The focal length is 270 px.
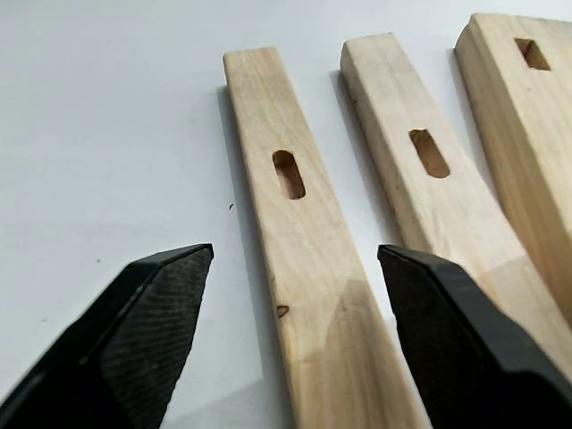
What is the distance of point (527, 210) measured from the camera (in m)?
0.13

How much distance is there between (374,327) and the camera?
9.7 cm

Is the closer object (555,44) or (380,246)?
(380,246)

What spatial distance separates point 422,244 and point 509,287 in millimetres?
33

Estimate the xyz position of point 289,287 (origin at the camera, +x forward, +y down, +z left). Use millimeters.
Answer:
(103, 20, 1)

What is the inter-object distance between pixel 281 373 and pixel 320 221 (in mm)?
61

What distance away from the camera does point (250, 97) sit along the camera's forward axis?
15.3 centimetres

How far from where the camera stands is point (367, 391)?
88mm

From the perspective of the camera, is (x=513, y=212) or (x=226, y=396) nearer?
(x=226, y=396)

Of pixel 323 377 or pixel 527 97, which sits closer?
pixel 323 377

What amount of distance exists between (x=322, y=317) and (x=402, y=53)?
167 mm

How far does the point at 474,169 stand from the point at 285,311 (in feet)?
0.35

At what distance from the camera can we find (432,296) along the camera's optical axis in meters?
0.06

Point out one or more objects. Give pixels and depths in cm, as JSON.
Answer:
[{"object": "outer leg", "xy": [305, 250], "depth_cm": 11.0}]

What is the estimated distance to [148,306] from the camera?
2.44 inches

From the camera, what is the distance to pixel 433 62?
0.636 feet

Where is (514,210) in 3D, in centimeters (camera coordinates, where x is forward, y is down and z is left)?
(13.4, -1.2, -11.0)

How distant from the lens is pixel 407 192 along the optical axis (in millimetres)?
122
